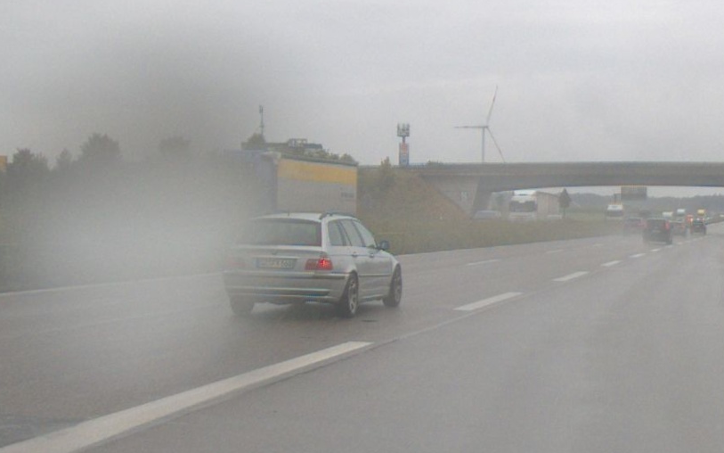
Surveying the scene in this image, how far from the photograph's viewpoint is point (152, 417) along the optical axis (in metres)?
10.4

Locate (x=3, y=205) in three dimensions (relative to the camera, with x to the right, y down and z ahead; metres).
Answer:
(-6.63, -0.37, 27.56)

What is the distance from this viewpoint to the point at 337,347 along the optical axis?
15.7 meters

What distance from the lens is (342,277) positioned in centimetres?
2035

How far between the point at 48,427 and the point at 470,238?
187 feet

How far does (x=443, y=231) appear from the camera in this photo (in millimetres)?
60762

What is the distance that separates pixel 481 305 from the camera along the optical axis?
23361 millimetres

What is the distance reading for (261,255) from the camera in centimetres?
1844

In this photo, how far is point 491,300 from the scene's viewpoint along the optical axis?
80.8ft

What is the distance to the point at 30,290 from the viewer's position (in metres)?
26.0

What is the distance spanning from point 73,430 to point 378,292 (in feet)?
40.8

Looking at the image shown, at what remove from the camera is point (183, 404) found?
10991 mm

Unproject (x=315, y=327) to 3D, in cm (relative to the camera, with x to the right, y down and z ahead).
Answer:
(-57, 122, 1836)

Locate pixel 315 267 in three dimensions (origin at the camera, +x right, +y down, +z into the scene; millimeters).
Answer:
(-589, 493, 18755)
